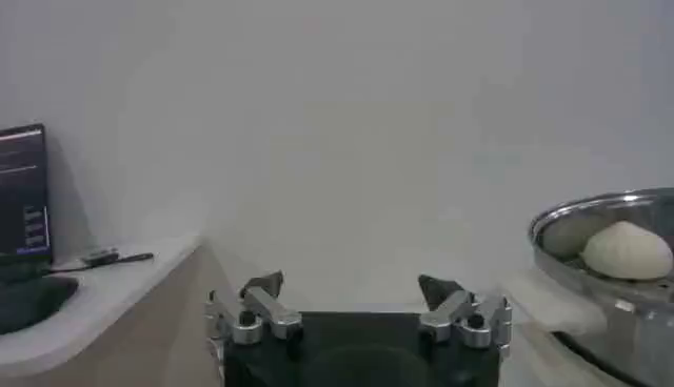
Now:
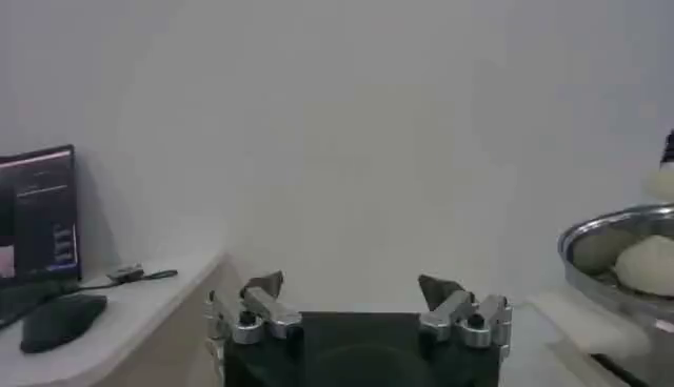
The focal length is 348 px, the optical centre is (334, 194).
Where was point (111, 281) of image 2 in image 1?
[83, 264]
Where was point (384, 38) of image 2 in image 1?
[367, 21]
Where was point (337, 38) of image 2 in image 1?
[319, 20]
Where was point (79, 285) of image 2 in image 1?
[50, 268]
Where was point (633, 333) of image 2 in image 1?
[593, 313]
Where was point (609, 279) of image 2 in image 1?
[577, 263]
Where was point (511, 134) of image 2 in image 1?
[491, 122]
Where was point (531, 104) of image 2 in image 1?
[511, 93]
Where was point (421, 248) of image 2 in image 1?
[401, 235]
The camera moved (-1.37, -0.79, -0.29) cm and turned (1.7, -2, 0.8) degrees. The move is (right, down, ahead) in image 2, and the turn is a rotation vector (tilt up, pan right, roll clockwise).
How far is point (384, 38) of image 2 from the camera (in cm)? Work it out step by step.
In image 1: (367, 21)
Lens distortion: small
With the camera's turn undone = (367, 21) rotated by (-1.7, 2, -0.8) degrees = (376, 33)
Disparity in x = 376 - 384 = -8 px, too small to triangulate
Depth by eye ≈ 58.8 cm
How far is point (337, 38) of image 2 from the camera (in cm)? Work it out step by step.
In image 1: (319, 20)
Lens distortion: small
With the camera's turn undone = (319, 20) rotated by (-1.7, 2, -0.8) degrees = (329, 33)
Disparity in x = 329 - 337 = -8 px, too small to triangulate
Depth by eye ≈ 59.3 cm
